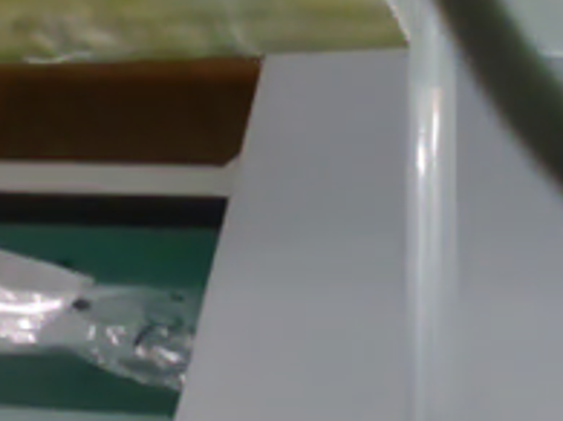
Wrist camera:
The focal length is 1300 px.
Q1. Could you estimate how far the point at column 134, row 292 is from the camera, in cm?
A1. Roughly 111.3 centimetres

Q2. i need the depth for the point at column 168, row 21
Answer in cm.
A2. Roughly 56.8 centimetres

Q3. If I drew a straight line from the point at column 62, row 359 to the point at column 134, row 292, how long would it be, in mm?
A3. Roughly 221 millimetres

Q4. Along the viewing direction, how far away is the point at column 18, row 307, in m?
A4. Roughly 1.186 metres

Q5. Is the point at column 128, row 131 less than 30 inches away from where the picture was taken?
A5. No

